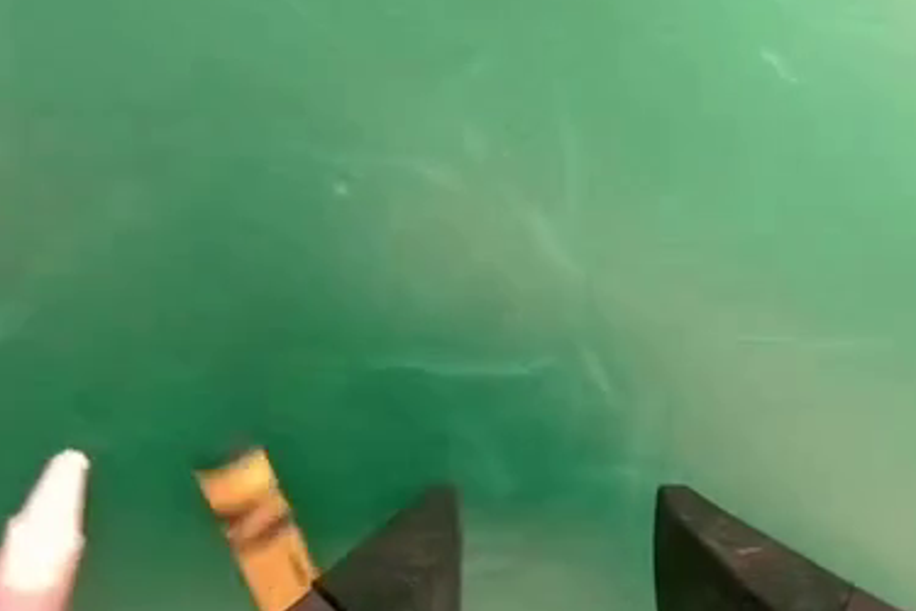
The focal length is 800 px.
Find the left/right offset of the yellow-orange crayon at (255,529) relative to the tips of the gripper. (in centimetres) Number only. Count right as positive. -4.2
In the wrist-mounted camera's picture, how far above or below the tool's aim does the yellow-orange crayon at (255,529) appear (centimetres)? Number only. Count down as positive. -0.3
